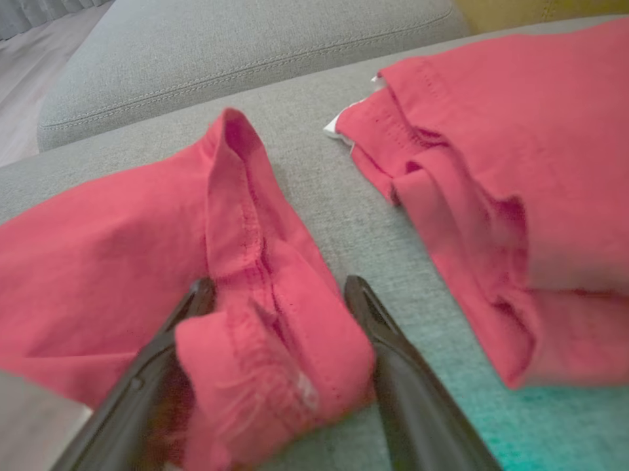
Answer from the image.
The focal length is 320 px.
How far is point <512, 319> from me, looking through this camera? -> 3.3 inches.
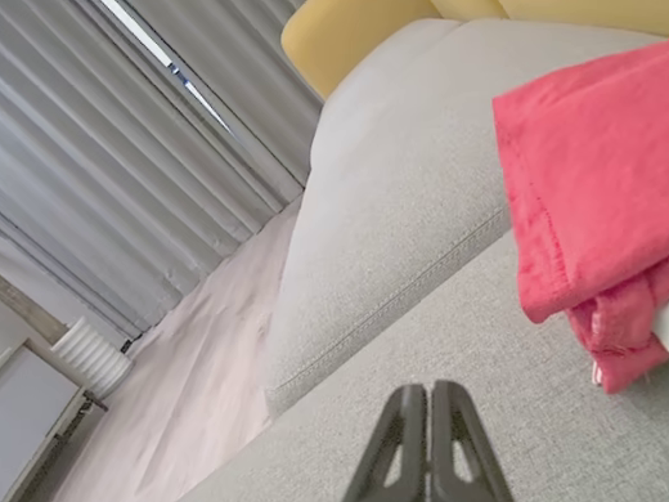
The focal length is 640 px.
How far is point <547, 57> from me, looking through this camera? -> 29.2 inches.
